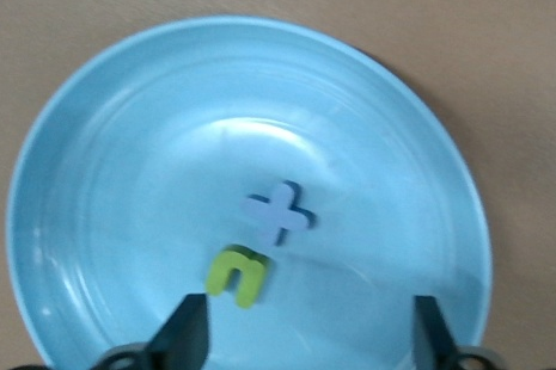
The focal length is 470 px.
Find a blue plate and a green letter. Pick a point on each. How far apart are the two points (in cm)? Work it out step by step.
Blue plate: pixel (96, 139), depth ≈ 19.5 cm
Green letter: pixel (249, 282), depth ≈ 20.2 cm
Offset in the image plane ≈ 8.9 cm
Depth offset = 20.2 - 19.5 = 0.7 cm
Total distance = sqrt(offset in the image plane^2 + depth offset^2) = sqrt(8.9^2 + 0.7^2) = 8.9 cm
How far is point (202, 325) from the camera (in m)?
0.149
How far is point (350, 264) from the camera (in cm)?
20.0
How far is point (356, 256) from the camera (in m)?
0.199
